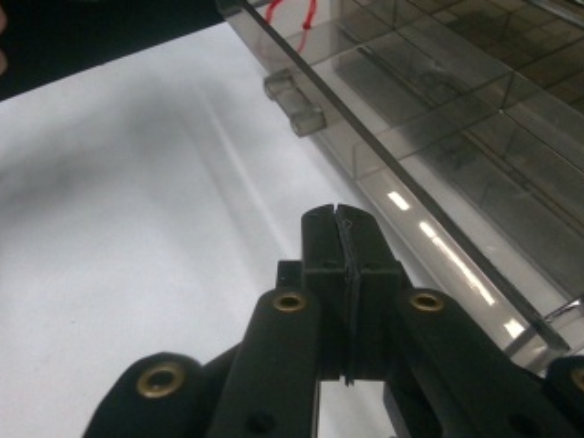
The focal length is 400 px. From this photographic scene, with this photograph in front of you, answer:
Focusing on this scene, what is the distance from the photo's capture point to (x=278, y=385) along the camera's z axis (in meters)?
0.053

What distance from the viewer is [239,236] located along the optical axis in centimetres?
21.6

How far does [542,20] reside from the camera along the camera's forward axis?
0.875 feet

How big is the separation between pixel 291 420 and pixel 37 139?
0.315 metres

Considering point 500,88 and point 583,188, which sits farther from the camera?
point 500,88

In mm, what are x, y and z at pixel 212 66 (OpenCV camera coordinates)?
(-63, -122, 316)

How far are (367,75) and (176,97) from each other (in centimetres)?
14.2

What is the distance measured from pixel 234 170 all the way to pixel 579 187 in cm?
18.7

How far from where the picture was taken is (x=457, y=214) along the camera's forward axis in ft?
0.678

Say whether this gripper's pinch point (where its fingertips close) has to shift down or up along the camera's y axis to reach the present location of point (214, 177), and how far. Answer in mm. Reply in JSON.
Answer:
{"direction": "up", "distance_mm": 32}

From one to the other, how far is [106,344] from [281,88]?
0.470ft

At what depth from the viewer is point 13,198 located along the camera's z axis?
255 mm

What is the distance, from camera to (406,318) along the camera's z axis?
67 millimetres

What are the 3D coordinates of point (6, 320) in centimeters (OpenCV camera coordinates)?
(-14.7, 5.2, 20.3)

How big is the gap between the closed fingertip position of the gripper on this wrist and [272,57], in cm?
9.3

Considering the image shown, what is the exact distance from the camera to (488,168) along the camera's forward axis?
21.7 cm

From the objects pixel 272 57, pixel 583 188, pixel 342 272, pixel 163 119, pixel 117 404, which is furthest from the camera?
pixel 163 119

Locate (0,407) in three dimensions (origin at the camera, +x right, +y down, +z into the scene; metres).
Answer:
(-0.130, 0.085, 0.177)

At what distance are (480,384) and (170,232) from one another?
0.639 ft

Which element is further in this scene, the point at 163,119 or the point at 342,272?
the point at 163,119

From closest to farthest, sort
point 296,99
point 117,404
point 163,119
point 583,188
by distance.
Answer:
1. point 117,404
2. point 296,99
3. point 583,188
4. point 163,119

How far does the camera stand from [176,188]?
24.2 centimetres

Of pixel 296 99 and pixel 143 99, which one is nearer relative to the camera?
pixel 296 99

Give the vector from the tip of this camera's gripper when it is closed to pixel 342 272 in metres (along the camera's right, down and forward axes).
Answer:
(0.000, 0.004, -0.035)

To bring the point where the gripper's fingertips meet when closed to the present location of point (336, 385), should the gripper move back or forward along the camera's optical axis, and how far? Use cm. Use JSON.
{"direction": "forward", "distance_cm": 5.3}

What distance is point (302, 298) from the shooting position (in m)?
0.071

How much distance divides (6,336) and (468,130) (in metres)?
0.274
